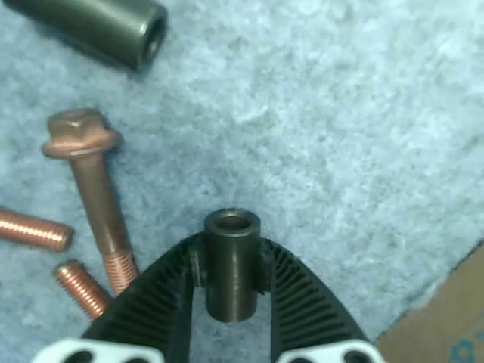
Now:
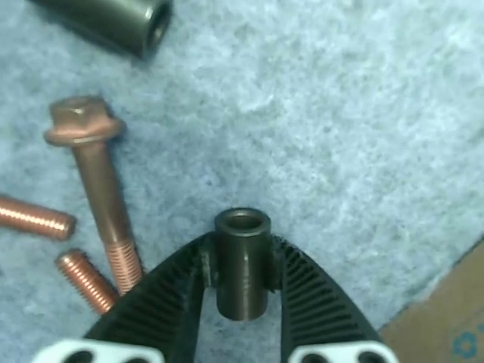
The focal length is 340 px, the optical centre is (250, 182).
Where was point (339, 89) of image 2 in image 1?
[332, 99]
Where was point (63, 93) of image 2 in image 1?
[60, 106]
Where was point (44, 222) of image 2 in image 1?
[42, 234]
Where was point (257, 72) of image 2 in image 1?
[251, 84]
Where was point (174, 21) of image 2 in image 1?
[168, 35]
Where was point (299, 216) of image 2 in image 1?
[295, 225]
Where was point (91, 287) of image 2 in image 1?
[89, 298]
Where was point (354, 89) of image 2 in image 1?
[347, 99]
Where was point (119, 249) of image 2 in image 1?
[116, 259]
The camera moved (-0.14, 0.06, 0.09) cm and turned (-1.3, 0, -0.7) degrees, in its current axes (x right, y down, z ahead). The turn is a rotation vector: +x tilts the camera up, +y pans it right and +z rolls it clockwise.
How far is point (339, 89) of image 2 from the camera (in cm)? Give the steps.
Same point in image 1: (332, 99)
Lens distortion: small
Corrected for the turn = (332, 99) rotated by (1.3, 0, 0.7) degrees = (334, 92)
Disparity in x = 334 - 339 = -5 px, too small to triangulate
Depth by eye: about 9.7 cm
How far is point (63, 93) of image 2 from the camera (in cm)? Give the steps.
Same point in image 1: (60, 106)
Lens distortion: small
Corrected for the turn = (60, 106) rotated by (1.3, 0, 0.7) degrees = (60, 96)
Disparity in x = 60 - 63 = -3 px, too small to triangulate
Depth by eye: about 10.0 cm
